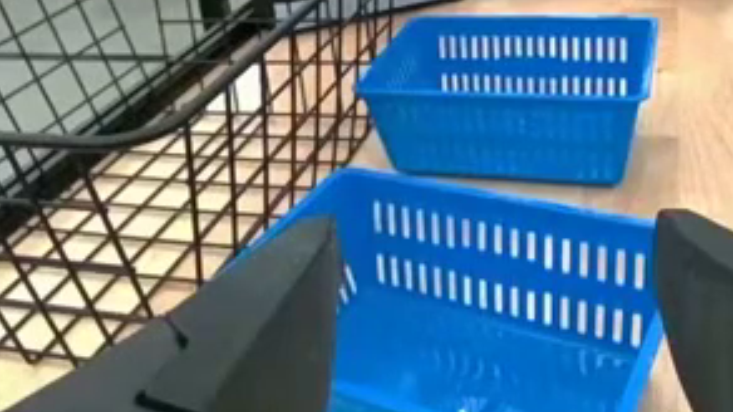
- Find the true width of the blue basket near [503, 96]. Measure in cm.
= 13.9
